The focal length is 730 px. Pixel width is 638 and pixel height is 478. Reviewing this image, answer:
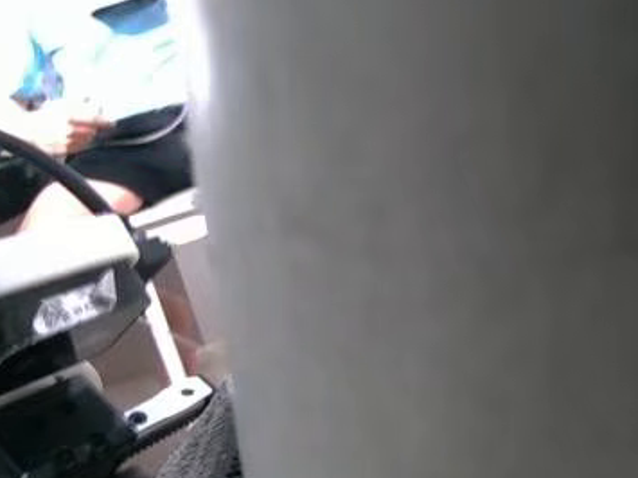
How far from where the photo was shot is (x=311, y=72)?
46 mm

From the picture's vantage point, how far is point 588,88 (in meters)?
0.04

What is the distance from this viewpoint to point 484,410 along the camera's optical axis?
0.163 ft

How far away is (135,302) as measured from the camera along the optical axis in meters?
0.19

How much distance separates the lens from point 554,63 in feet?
0.13

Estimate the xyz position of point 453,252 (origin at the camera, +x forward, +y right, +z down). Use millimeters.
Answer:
(46, 9, 1)

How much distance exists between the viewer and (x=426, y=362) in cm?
5.0

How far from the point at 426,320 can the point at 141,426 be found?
0.614ft

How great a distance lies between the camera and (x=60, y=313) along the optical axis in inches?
7.05

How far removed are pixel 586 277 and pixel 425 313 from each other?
0.036 ft

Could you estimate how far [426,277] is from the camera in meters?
0.05

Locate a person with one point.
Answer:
(90, 9)

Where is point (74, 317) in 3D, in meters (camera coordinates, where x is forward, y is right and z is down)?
(0.182, -0.057, 0.019)

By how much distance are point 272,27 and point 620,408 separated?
0.112 ft

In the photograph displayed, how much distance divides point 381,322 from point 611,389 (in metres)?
0.02
